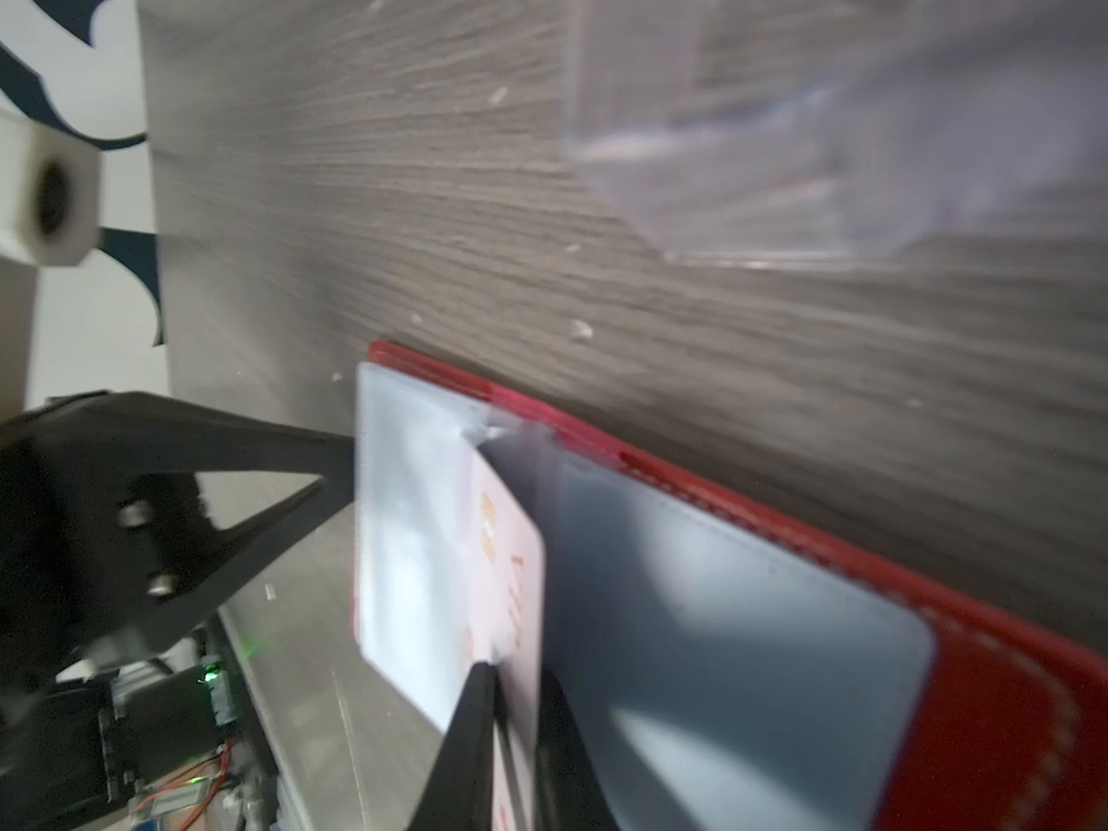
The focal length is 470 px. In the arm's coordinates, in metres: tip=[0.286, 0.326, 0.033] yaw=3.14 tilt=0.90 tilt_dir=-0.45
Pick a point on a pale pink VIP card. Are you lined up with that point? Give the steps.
Pale pink VIP card: pixel (502, 546)
Spot straight below the gripper: (554, 660)
Offset right in the image ≈ -0.009 m
Offset up in the image ≈ 0.023 m
Image right, in the arm's axes = (cos(yaw), sin(yaw)) = (cos(3.14), sin(3.14)) = (-1.000, 0.002)
Image up, in the arm's axes = (-sin(yaw), cos(yaw)) = (-0.002, -1.000)
Move = offset right · image right + offset up · image up = -0.009 · (-1.000, 0.002) + 0.023 · (-0.002, -1.000) = (0.009, -0.023) m
Target = tip + move = (0.286, 0.326) + (0.009, -0.023) = (0.295, 0.303) m
Distance to move = √(0.009² + (-0.023)²) = 0.025 m
Lined up (within 0.02 m)? 0.025 ≥ 0.02, so no
